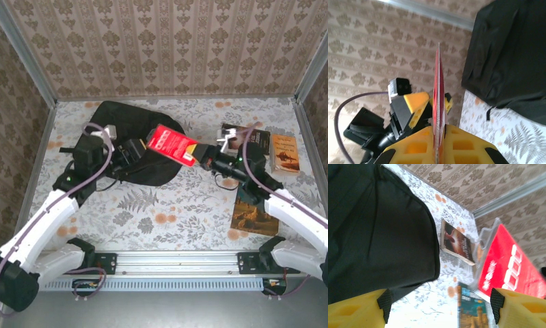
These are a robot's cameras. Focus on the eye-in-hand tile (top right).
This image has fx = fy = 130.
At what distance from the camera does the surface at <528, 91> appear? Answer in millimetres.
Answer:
approx. 213 mm
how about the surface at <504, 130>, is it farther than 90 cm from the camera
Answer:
nope
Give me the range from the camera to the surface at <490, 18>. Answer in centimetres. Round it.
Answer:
approx. 41 cm
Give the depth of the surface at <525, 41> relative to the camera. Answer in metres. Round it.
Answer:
approx. 0.28 m
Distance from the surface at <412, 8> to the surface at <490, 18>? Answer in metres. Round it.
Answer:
approx. 0.50 m
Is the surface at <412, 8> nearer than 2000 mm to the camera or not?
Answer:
yep
